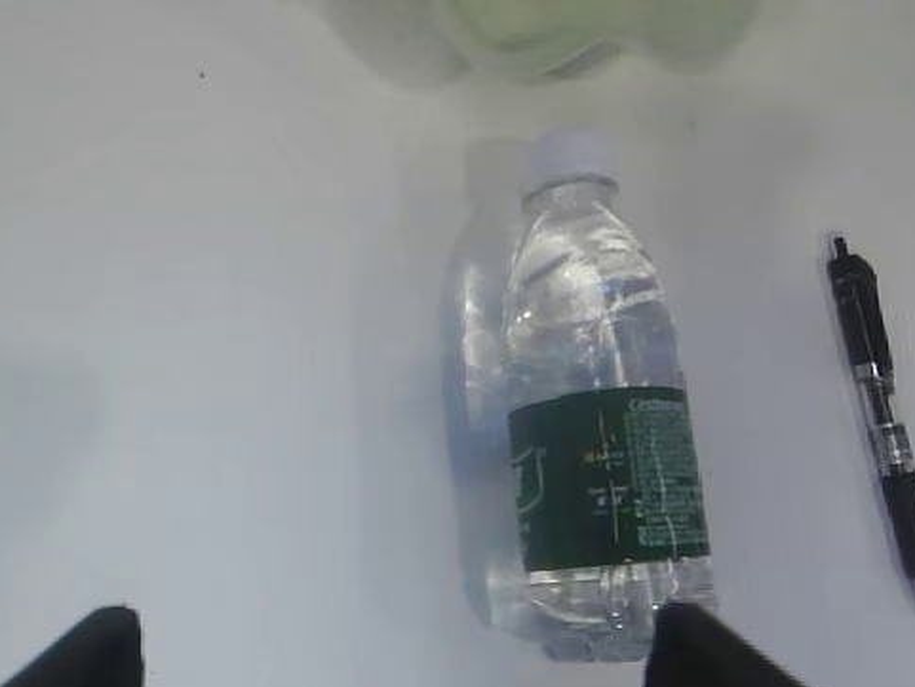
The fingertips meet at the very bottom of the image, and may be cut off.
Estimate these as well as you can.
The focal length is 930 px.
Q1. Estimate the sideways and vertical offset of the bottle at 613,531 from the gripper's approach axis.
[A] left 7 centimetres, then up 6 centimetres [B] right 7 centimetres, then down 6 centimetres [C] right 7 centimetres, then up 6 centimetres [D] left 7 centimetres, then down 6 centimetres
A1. [B]

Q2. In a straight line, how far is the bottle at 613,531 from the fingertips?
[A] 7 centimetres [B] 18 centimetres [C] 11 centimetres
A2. [B]

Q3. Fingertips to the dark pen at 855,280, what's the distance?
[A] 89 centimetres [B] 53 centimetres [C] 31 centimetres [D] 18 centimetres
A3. [C]

